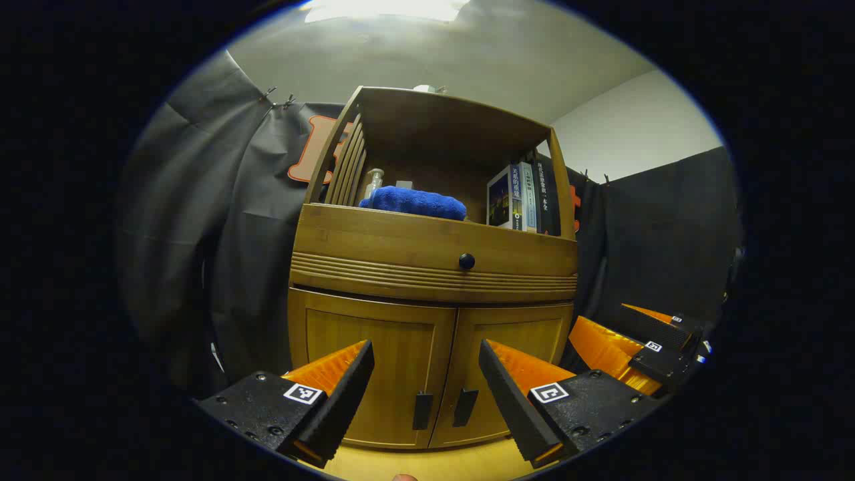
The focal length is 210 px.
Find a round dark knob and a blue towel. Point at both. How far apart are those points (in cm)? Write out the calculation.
Round dark knob: pixel (466, 262), depth ~ 30.8 cm
Blue towel: pixel (414, 203), depth ~ 35.6 cm
Difference in the image plane ~ 13.4 cm
Depth difference = 35.6 - 30.8 = 4.8 cm
Total distance = sqrt(difference in the image plane**2 + depth difference**2) = sqrt(13.4**2 + 4.8**2) = 14.2 cm
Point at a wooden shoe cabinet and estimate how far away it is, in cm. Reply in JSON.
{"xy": [434, 240], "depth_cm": 31.8}
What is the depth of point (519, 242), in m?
0.340
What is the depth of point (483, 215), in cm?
73.2
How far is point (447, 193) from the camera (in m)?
0.731
